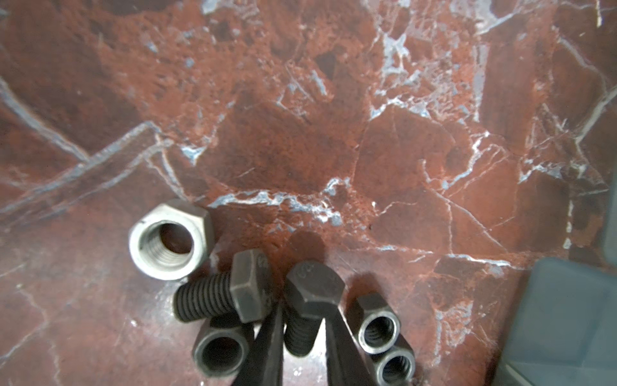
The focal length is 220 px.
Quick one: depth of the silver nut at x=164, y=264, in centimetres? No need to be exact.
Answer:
I'd estimate 8 centimetres.
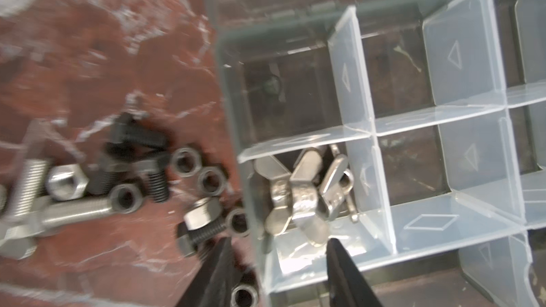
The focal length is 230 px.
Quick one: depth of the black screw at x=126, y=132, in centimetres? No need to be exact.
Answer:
I'd estimate 16 centimetres.
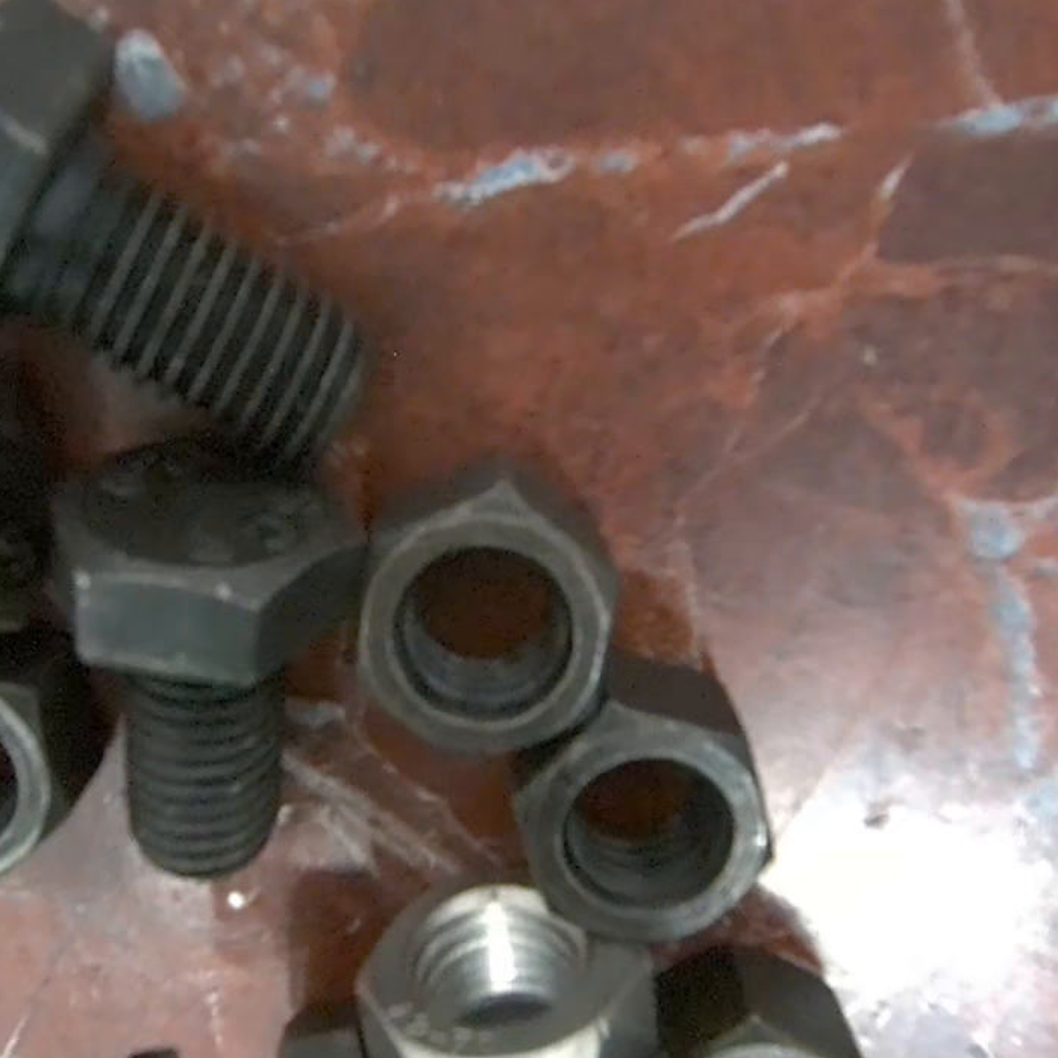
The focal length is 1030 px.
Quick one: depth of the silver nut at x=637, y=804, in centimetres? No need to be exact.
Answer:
I'd estimate 10 centimetres.
